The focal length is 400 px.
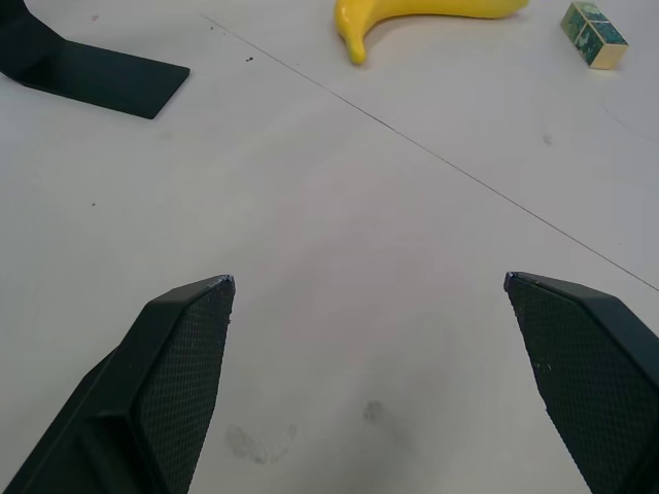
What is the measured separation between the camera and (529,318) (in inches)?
3.64

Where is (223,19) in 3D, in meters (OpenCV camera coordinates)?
(-0.086, -0.184, 0.325)

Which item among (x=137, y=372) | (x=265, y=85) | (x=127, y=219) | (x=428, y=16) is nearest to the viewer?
(x=137, y=372)

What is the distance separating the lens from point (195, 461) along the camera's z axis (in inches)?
2.90

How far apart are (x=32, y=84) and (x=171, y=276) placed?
175 millimetres

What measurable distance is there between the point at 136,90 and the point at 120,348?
24.5 cm

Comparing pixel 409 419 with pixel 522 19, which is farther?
pixel 522 19

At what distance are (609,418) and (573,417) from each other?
1.0cm

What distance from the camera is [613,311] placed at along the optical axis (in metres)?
0.07

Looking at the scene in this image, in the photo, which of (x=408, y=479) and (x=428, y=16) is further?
(x=428, y=16)

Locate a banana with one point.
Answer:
(427, 8)

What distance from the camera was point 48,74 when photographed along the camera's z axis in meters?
0.26

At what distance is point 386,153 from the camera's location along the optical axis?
251 millimetres

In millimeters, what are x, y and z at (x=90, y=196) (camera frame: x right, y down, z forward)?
(-125, -27, 210)

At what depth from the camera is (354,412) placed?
0.16 meters

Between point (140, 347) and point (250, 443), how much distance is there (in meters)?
0.10

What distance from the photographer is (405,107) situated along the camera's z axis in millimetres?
279

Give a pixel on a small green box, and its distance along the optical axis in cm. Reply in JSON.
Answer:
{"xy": [594, 33], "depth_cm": 33.3}

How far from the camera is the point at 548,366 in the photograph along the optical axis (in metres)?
0.09
